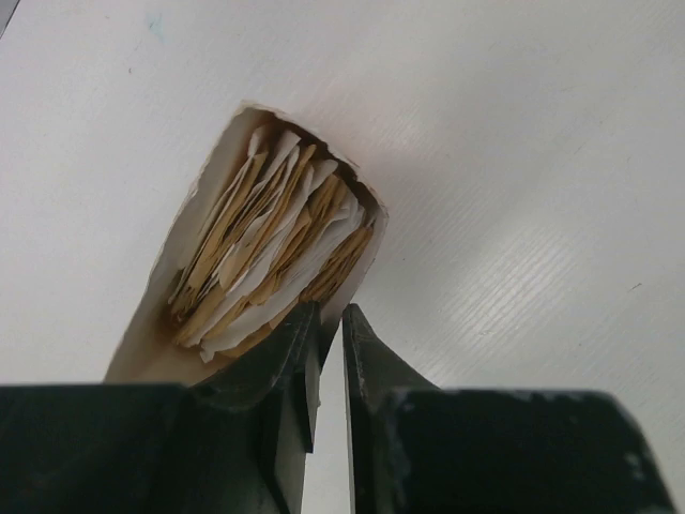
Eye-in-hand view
Operator: Does the point at <658, 21> lie beyond 30 cm of the camera? Yes or no?
Robot: no
Operator: Checking: how far is the point at <661, 429> from the point at <90, 180> in cm? Tell me briefly.
Robot: Estimated: 39.6 cm.
Operator: The point at <90, 180> is how far from the camera in cm? Answer in a sentence.
Robot: The camera is 26.8 cm from the point at <90, 180>.
Operator: What distance is the point at <448, 379> from the camera at in cm? Tell me briefly.
Robot: Maybe 26.8 cm.
Operator: How far is the point at <645, 354> from me, looking through this camera in cm? Answer in a sentence.
Robot: The camera is 25.1 cm from the point at <645, 354>.
Operator: How far into the scene is the point at <126, 255>, counting from the camera in cm? Answer in a sentence.
Robot: Its depth is about 27.5 cm.
Operator: Are the camera and the point at <661, 429> more than 10 cm apart? Yes or no?
Robot: yes
Operator: From the camera, how far is the point at <1, 253> in cm? Tell me briefly.
Robot: Looks like 28.6 cm.
